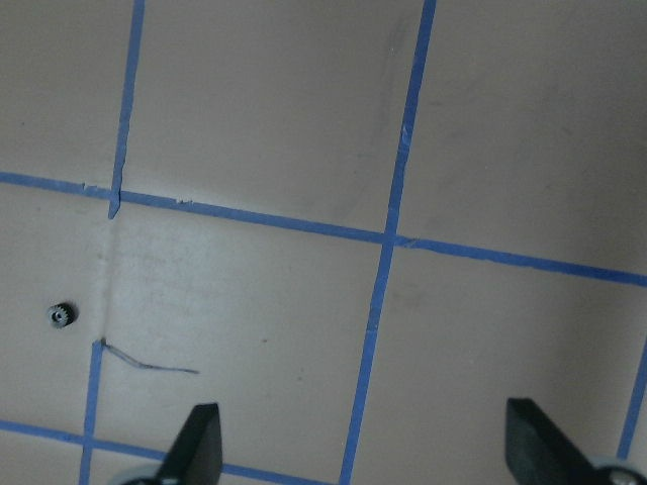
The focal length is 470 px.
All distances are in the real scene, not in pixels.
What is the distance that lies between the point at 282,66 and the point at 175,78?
9.4 centimetres

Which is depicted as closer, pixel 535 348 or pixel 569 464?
pixel 569 464

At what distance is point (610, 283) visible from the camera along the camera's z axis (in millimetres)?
398

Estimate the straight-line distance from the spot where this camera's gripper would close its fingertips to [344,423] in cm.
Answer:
28.8

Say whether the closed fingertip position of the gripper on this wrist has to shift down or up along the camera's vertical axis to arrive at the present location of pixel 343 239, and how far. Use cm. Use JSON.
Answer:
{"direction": "up", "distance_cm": 5.9}

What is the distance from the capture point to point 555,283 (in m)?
0.401

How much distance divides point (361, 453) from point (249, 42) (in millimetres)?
377

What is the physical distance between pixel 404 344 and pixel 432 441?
9.4 cm

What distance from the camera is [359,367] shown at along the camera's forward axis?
0.420 m

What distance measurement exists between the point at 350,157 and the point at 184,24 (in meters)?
0.180

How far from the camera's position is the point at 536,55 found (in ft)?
1.252

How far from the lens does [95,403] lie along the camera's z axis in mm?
439

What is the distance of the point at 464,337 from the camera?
41.1 cm

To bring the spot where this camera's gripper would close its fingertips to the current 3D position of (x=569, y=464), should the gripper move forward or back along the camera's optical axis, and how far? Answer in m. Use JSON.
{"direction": "back", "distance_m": 0.050}

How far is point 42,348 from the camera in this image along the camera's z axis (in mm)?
437

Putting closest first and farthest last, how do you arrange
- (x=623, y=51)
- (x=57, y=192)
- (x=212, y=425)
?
1. (x=212, y=425)
2. (x=623, y=51)
3. (x=57, y=192)

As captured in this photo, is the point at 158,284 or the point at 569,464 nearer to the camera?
the point at 569,464

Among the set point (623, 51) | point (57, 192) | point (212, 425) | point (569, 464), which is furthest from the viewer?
point (57, 192)

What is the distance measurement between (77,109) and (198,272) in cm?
17.9

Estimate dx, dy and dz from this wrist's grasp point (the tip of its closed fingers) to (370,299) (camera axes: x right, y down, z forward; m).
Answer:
(0.025, -0.007, 0.253)

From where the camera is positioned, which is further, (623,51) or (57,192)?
(57,192)

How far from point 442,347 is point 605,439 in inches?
6.58

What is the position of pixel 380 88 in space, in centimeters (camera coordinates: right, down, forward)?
(4.3, -12.7, 39.2)

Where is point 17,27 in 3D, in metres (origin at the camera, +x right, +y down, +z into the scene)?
(-0.274, -0.186, 0.407)

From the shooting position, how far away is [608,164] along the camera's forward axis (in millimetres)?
387

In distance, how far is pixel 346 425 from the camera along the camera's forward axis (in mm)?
426

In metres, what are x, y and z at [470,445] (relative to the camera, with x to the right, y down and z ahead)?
(0.127, 0.186, 0.421)
